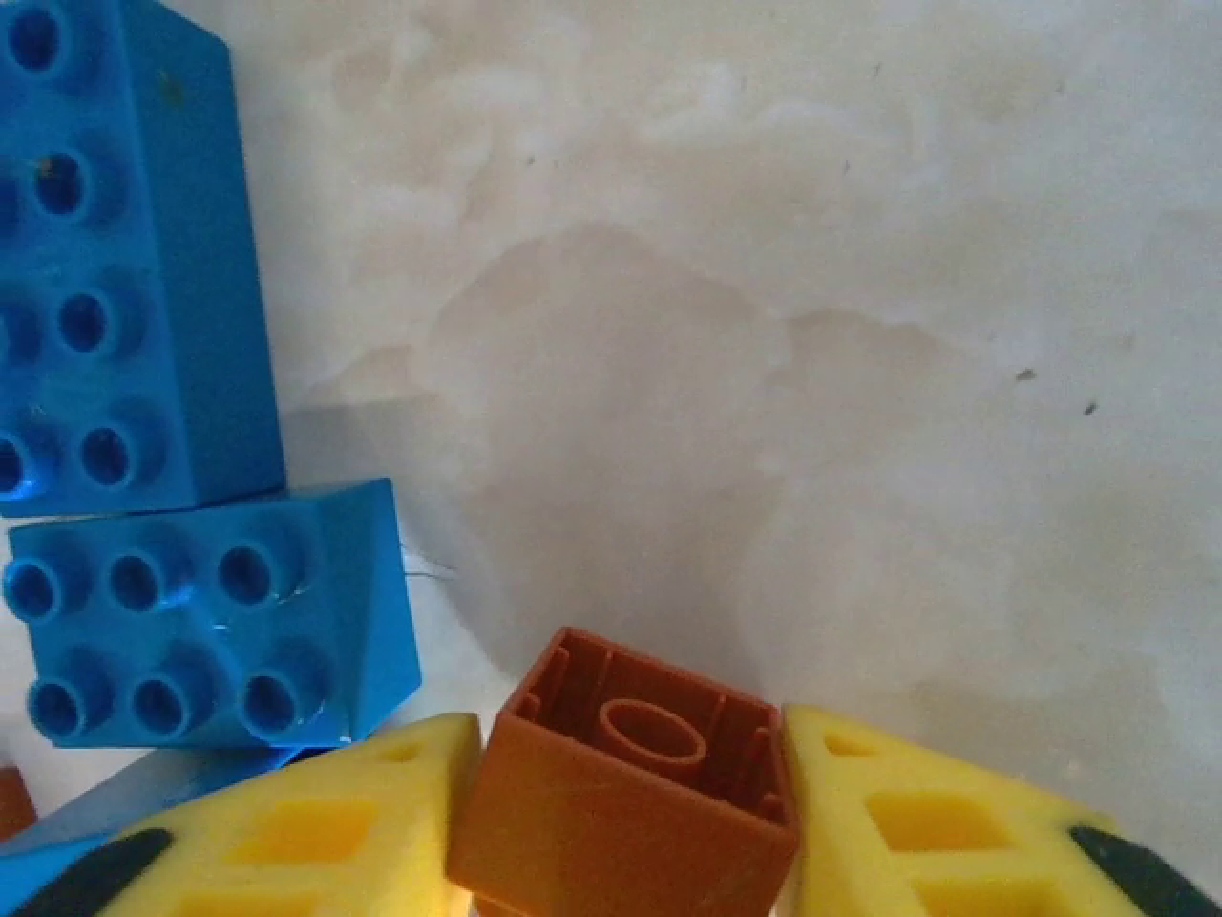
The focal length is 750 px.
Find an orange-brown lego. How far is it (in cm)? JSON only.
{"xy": [631, 797], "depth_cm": 7.5}
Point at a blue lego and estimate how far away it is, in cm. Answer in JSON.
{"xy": [235, 625], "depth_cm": 9.4}
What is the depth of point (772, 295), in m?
0.094
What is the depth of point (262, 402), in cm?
10.8
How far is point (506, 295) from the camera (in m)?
0.101
